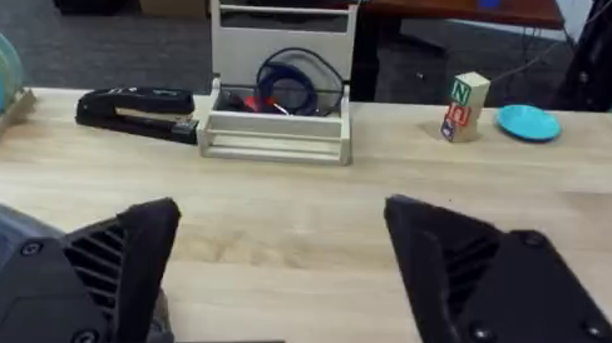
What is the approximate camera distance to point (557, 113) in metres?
0.675

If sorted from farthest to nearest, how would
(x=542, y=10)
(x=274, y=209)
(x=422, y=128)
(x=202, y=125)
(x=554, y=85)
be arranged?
(x=554, y=85)
(x=542, y=10)
(x=422, y=128)
(x=202, y=125)
(x=274, y=209)

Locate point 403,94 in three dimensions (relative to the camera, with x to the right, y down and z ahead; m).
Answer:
(0.498, -0.399, 2.408)

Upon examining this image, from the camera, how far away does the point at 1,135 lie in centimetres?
59.1

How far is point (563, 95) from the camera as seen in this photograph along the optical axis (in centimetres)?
222.7

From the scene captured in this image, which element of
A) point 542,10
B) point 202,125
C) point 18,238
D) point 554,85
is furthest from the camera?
point 554,85

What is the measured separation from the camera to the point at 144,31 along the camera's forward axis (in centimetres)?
298.7

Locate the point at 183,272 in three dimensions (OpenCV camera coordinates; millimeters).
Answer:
(-118, 97, 433)

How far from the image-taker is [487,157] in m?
0.592

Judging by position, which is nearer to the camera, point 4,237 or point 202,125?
point 4,237

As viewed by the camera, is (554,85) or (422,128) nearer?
(422,128)

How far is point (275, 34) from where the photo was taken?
58.8 cm

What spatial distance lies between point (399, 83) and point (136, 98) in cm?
208.9

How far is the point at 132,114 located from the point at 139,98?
37mm

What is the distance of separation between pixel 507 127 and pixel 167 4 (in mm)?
3029

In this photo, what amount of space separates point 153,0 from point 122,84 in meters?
1.012

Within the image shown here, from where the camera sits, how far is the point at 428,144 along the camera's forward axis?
609 mm

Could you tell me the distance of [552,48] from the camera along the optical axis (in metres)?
2.701

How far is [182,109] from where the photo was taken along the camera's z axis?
56.6 cm

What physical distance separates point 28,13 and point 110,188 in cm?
344.6

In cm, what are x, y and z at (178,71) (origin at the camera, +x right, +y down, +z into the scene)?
(-72.6, -56.9, 257.7)

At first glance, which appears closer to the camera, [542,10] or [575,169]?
[575,169]

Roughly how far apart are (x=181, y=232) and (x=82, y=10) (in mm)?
3314
